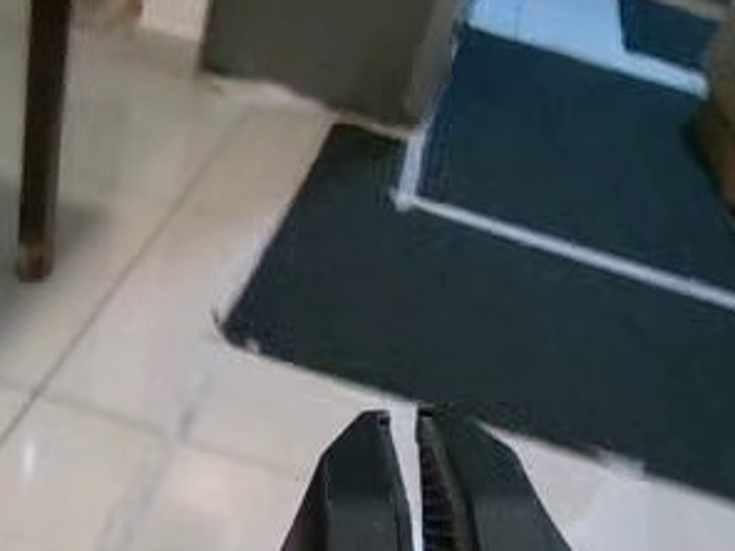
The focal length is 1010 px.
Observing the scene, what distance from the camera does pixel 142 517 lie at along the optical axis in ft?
3.49

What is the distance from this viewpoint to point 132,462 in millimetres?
1129

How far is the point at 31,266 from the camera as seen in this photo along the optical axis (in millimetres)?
1345

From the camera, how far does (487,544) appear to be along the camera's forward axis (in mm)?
79

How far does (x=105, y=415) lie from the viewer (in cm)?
117.9

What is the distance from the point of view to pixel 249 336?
4.520ft

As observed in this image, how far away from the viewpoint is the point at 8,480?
3.477ft

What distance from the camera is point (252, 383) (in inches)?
50.84

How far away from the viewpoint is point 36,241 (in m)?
1.32
